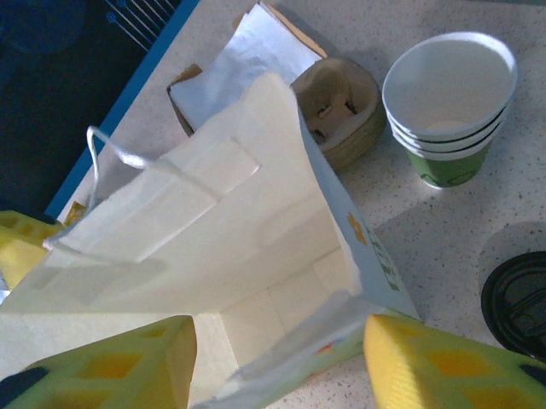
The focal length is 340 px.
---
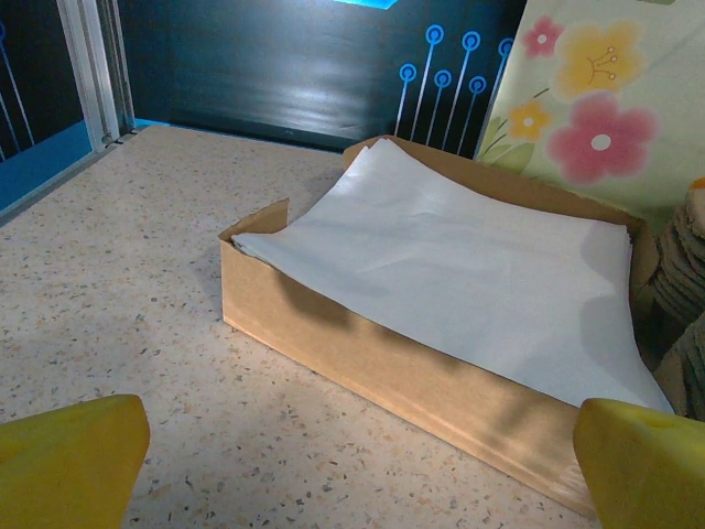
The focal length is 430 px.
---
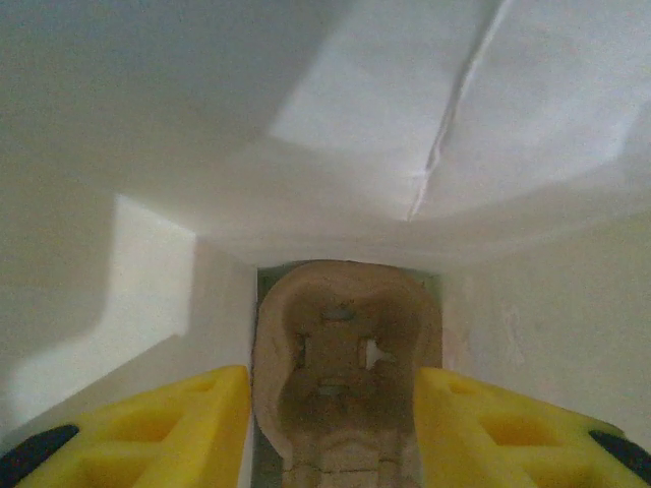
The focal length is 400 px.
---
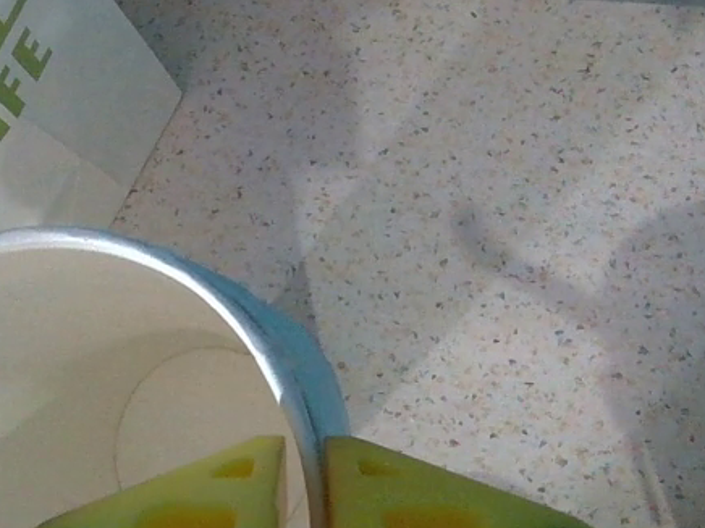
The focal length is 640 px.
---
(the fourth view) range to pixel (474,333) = 0.268 m
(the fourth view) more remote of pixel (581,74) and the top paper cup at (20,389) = pixel (581,74)
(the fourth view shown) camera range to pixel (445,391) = 0.263 m
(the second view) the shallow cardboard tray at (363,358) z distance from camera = 0.194 m
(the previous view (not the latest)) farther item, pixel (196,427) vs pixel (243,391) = pixel (243,391)
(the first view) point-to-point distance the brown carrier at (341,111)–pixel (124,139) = 0.458 m
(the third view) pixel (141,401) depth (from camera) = 0.072 m
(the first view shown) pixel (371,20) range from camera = 0.475 m
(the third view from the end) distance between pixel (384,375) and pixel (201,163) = 0.296 m
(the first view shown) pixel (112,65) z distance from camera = 0.700 m
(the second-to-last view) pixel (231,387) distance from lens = 0.079 m
